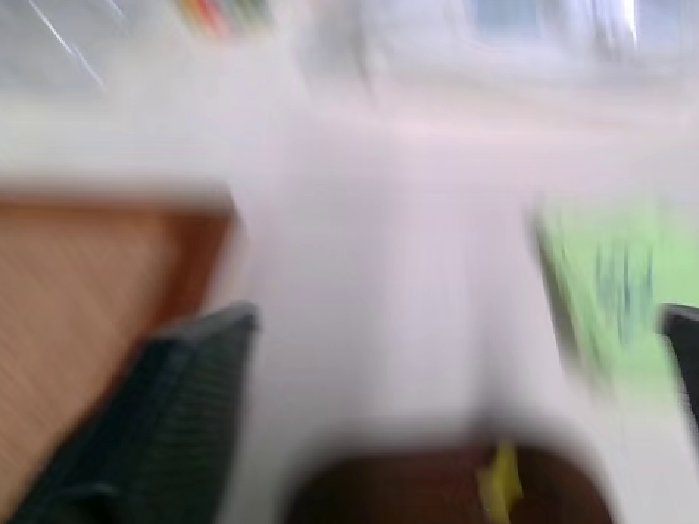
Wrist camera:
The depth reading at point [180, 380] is 3 in.
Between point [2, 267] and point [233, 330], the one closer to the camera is point [233, 330].
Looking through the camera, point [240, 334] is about 4 in away.
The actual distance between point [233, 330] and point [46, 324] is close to 6 in.
